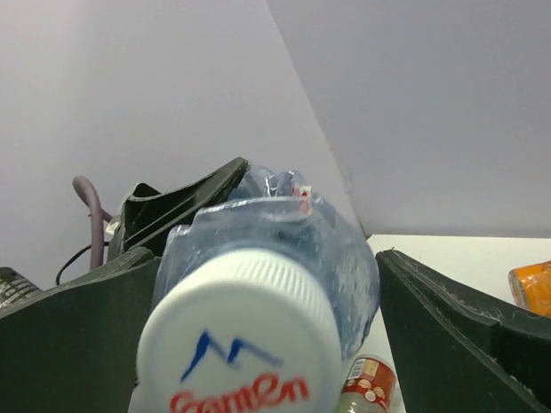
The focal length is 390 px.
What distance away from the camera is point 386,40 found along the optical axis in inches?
28.06

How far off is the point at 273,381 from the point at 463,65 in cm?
70.0

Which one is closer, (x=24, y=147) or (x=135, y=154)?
(x=24, y=147)

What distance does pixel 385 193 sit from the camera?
896 millimetres

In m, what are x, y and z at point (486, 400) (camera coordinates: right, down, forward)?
(0.041, 0.038, 0.075)

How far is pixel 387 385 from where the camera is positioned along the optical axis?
0.458m

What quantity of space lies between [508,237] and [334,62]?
49.0 cm

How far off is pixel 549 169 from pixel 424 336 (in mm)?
650

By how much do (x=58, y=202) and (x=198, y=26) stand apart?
43.2 centimetres

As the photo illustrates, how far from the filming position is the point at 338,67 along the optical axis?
2.689 feet

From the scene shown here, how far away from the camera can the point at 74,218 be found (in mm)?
627

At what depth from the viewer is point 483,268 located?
65.3cm

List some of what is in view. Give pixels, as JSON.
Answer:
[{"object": "small red-labelled clear bottle", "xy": [367, 386]}]

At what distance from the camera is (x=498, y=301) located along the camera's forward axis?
0.303 ft

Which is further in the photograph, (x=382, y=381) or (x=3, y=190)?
(x=3, y=190)

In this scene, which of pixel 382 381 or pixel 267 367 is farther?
pixel 382 381

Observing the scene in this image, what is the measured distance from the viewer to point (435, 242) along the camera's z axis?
0.805m

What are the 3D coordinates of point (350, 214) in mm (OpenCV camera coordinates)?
(192, 20, 990)
